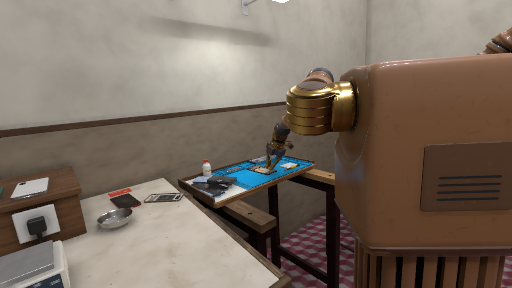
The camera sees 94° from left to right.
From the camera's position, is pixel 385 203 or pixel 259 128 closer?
pixel 385 203

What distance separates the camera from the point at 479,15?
5.798 ft

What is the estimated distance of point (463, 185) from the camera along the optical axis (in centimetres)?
40.2

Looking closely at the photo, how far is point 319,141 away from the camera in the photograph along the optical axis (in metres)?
2.07

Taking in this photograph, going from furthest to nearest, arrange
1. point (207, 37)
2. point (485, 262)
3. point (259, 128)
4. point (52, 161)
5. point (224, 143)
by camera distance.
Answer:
point (259, 128), point (224, 143), point (207, 37), point (52, 161), point (485, 262)

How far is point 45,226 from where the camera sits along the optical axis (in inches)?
25.16

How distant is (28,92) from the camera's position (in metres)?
0.85

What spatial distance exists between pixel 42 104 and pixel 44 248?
61.3 cm

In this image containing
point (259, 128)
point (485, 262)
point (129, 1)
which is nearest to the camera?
point (485, 262)

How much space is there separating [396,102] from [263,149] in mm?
1270

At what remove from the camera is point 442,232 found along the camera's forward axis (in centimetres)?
42.3

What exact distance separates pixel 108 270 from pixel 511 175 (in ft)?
2.70

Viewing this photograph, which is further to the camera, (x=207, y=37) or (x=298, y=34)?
(x=298, y=34)

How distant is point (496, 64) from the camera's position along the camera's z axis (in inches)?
14.42

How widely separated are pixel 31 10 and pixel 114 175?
66.5cm

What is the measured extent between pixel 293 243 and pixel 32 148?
1.65m

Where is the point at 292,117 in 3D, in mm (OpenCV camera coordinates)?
(78, -57, 512)

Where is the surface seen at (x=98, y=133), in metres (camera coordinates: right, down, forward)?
(-0.660, -0.044, 1.001)

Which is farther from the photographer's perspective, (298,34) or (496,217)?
(298,34)

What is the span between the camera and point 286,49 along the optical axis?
66.08 inches

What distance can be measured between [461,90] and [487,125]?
7.3 centimetres

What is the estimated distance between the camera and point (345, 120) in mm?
485

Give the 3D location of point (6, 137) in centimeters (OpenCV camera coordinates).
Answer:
(-86.3, -2.2, 82.7)
